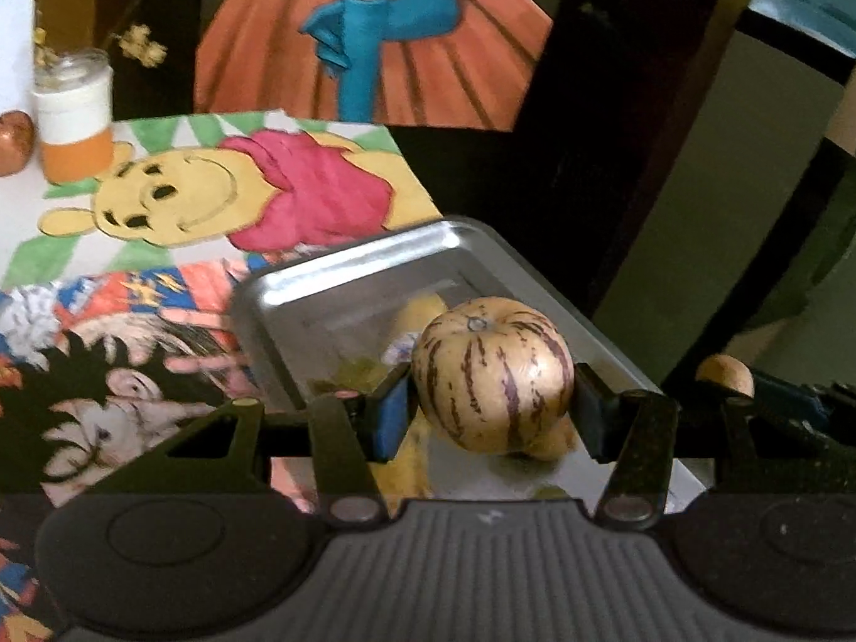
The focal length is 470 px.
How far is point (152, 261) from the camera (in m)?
0.266
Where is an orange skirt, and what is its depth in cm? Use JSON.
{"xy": [468, 76], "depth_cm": 78.5}
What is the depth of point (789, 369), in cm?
81.9
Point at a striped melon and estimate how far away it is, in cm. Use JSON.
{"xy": [492, 370], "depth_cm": 11.8}
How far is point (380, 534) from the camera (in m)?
0.055
